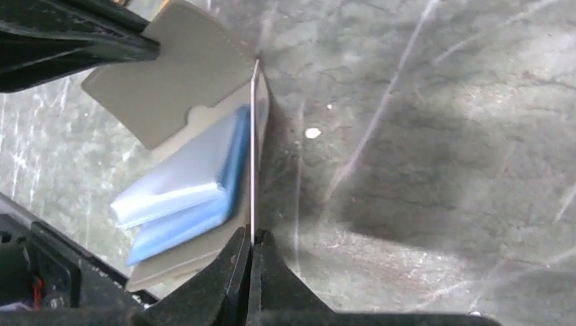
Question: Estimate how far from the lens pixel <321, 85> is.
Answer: Approximately 8.2 inches

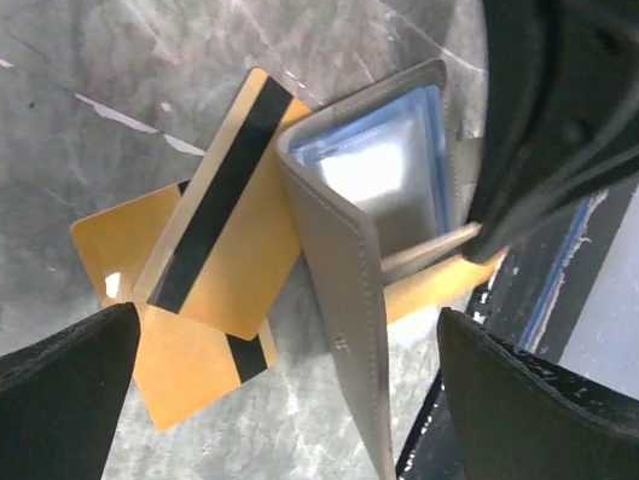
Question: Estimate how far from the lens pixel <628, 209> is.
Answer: Approximately 14.3 inches

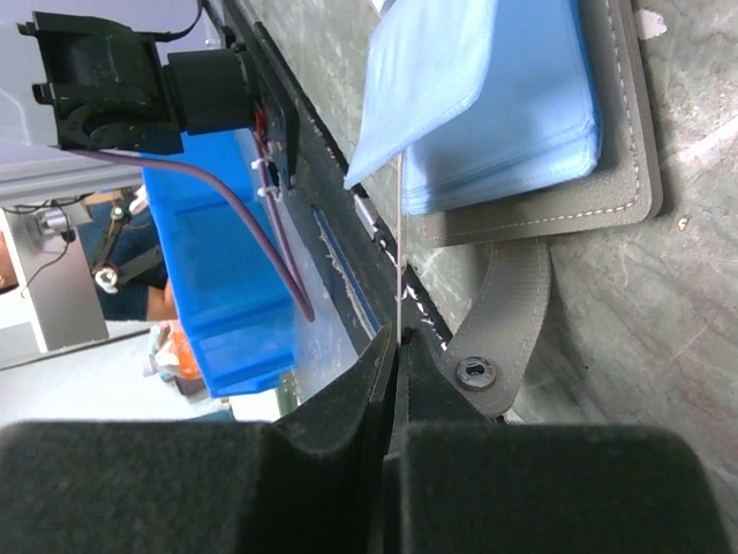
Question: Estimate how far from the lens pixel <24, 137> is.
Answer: Approximately 13.9 inches

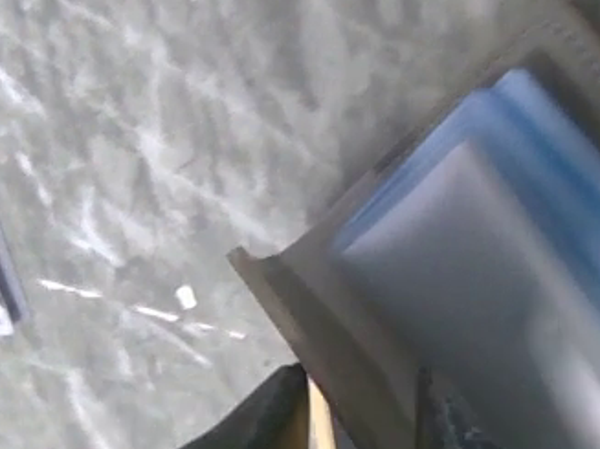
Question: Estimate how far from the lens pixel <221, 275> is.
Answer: Approximately 9.1 inches

